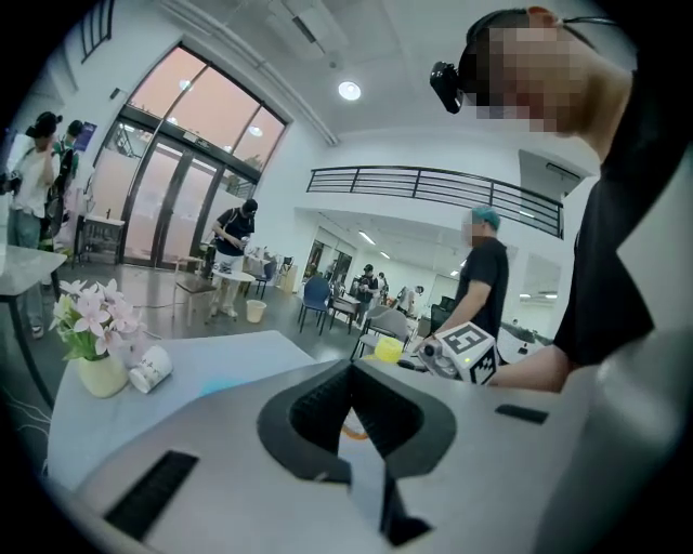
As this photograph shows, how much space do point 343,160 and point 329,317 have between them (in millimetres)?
4158

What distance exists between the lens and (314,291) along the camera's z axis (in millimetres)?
2676

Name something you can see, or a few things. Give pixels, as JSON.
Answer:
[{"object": "flowers", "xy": [90, 314]}, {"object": "paper cup", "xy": [149, 367]}]

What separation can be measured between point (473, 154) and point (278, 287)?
5961 mm

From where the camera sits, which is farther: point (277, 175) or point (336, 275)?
point (336, 275)

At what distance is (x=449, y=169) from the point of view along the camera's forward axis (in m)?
2.797

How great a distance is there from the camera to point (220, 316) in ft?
6.054

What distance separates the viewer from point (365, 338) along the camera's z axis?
5.766ft

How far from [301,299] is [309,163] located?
393.1 centimetres

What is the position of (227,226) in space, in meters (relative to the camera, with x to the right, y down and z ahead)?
(-1.467, -0.634, 1.692)

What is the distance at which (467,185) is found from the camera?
2.610 m

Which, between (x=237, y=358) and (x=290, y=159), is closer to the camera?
(x=237, y=358)

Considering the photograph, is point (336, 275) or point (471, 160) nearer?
point (471, 160)

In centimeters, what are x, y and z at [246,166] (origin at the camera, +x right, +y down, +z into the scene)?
(-237.6, -262.8, 301.9)

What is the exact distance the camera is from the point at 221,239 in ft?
5.610

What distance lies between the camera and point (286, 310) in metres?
3.069

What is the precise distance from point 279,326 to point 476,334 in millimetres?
2539

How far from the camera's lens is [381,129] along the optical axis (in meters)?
3.392
